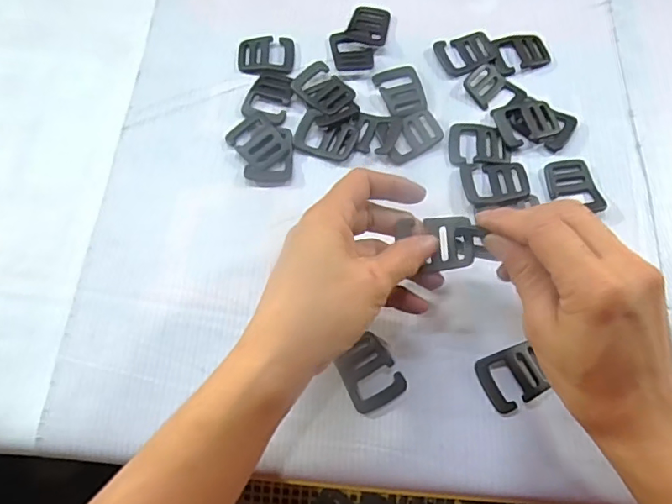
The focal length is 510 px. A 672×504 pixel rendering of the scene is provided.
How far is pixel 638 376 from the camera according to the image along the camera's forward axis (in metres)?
0.222

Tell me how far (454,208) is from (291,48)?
17.9cm

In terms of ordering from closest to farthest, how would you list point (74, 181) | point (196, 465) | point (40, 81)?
point (196, 465) < point (74, 181) < point (40, 81)

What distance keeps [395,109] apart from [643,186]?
0.177 meters

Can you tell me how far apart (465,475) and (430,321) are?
9.0cm

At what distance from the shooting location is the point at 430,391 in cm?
30.5

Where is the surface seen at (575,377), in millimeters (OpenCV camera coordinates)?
(108, 56, 229)

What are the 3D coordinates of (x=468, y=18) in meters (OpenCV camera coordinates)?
(0.105, -0.186, 0.407)

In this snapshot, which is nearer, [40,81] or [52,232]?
[52,232]

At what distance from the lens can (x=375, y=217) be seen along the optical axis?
0.297 metres

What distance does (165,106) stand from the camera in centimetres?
38.2

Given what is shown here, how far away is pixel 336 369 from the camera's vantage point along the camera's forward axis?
305mm

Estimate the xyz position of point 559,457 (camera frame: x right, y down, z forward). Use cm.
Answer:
(12.7, 11.7, 29.0)

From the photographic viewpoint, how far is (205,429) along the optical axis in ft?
0.716

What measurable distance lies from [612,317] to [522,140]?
0.585 ft

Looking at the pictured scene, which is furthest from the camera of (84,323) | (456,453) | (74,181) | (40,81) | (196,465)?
(40,81)

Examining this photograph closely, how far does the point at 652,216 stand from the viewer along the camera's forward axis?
0.337 meters

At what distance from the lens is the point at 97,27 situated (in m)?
0.411

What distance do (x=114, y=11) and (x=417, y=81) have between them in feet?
0.821

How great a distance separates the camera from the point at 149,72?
1.296 ft

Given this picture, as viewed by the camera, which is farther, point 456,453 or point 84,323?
point 84,323

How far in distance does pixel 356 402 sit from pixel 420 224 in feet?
0.363

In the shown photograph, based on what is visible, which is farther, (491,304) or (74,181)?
(74,181)
